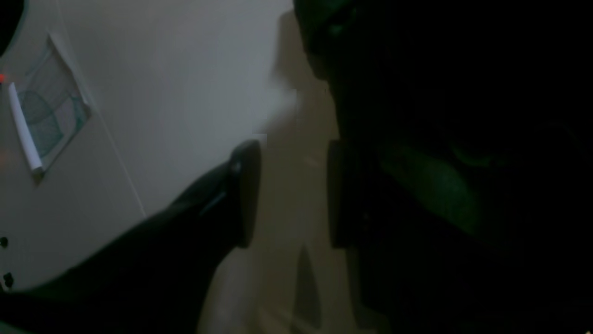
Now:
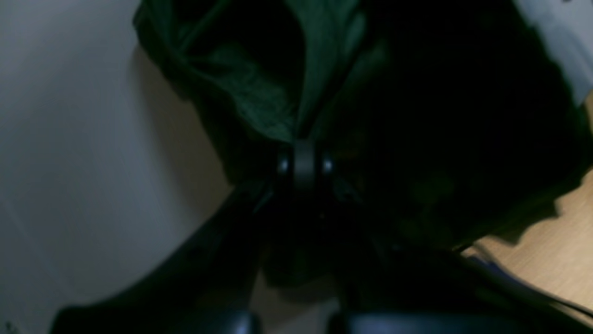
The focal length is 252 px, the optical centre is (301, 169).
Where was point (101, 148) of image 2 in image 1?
[213, 122]
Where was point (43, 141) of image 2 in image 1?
[164, 104]
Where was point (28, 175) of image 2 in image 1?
[145, 133]
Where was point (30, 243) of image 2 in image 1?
[134, 196]
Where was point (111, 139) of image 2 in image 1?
[225, 114]
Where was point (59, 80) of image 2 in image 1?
[189, 48]
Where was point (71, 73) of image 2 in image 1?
[200, 44]
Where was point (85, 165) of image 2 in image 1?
[196, 135]
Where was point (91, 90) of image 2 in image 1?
[216, 63]
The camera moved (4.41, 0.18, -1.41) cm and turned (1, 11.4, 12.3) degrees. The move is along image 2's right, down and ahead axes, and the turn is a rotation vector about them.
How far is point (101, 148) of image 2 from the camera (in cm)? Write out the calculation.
Same point in image 1: (213, 122)
Lens distortion: small
With the camera's turn undone = (213, 122) rotated by (-1, -11.4, -12.3) degrees = (144, 149)
Shift in x = 144 − 101 = 43 px
Pixels from centre = 144 − 301 = -157 px
Depth = (focal length × move right − pixels from centre × move ahead) ÷ shift = (252 × 4.41 − (-157) × (-1.41)) ÷ 43 = (1111.32 − 221.37) ÷ 43 = 889.95 ÷ 43 = 20.7 cm
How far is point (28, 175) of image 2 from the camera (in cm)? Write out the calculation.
Same point in image 1: (145, 133)
Lens distortion: too large to triangulate
Depth by eye ≈ 20.5 cm
